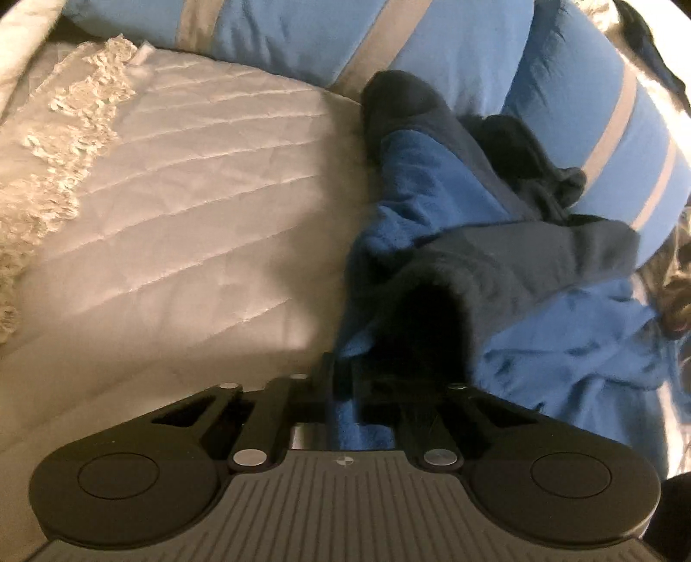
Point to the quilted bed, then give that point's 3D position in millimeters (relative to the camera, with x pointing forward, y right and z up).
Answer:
(194,207), at (180, -95, 53)

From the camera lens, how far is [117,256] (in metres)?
0.144

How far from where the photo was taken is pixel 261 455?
59 millimetres

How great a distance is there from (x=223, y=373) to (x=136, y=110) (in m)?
0.232

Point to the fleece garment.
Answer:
(453, 224)

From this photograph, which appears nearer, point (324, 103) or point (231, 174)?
point (231, 174)

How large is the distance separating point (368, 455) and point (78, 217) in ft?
0.660

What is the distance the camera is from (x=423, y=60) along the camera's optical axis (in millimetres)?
279

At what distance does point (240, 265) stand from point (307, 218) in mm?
62

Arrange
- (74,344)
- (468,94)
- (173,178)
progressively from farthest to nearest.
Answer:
(468,94)
(173,178)
(74,344)

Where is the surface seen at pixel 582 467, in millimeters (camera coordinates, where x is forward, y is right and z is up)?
(46, 51, -38)

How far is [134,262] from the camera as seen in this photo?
147 mm

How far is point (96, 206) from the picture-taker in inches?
5.83

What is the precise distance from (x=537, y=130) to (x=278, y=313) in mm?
417

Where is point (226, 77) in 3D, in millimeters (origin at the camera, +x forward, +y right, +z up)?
(262, -125, 224)

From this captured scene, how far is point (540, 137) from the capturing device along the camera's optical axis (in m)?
0.343

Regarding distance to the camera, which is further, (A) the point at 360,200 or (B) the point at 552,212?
(B) the point at 552,212

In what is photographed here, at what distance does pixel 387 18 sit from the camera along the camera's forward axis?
241 millimetres

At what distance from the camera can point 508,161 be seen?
300 millimetres
